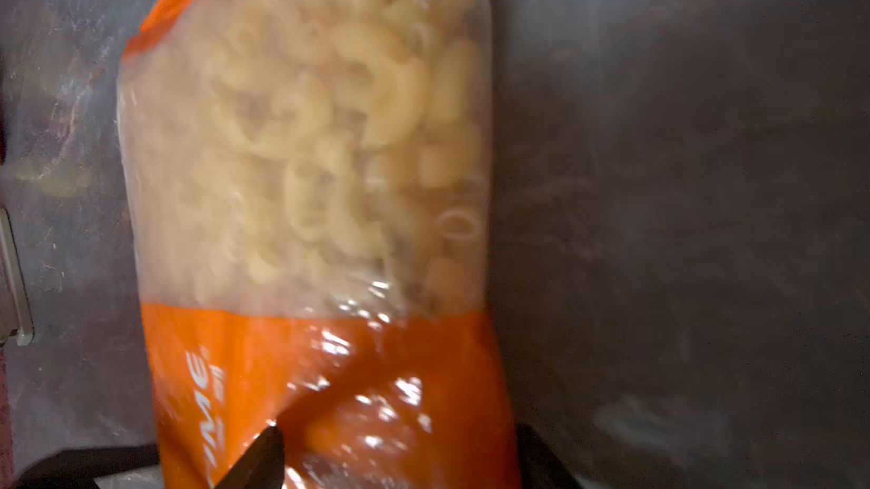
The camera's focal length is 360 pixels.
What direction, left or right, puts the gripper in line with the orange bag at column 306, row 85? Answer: left
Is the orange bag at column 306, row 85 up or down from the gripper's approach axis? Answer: Up
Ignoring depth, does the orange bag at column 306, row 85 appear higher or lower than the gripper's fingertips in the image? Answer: Higher
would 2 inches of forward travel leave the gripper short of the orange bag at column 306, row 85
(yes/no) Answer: No
